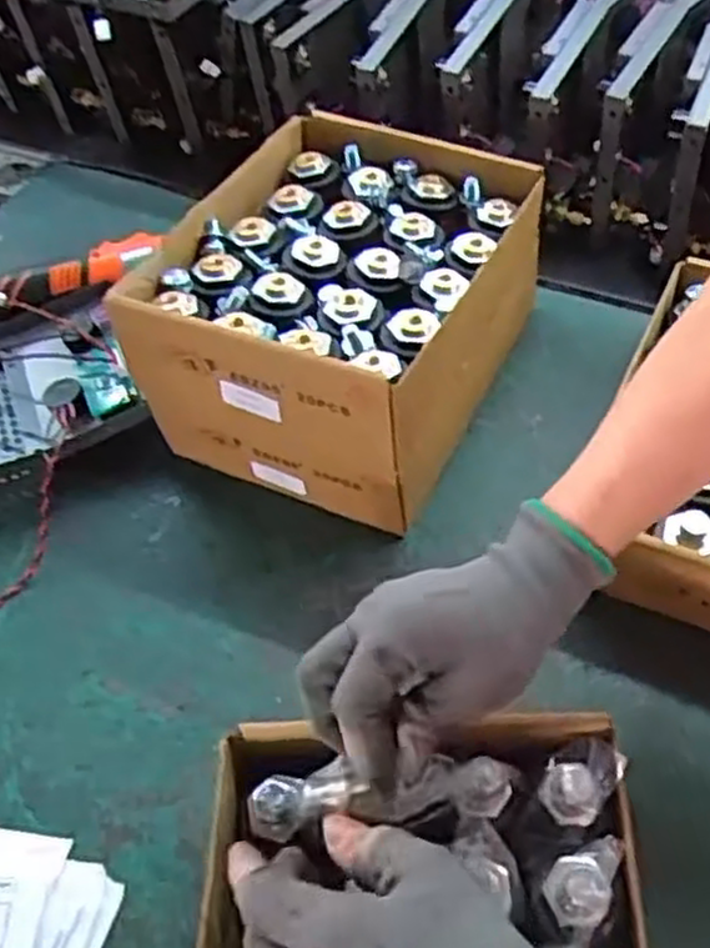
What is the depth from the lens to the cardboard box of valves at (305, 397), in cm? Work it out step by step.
Edges: (113, 286), (474, 416)
Real size across the view ≈ 27.2 cm
Apparent size = √((474 − 113)² + (416 − 286)²) = 384 px
Focal length ≈ 900 px
Depth = focal length × real size ÷ apparent size = 900 × 27.2 ÷ 384 = 63.8 cm
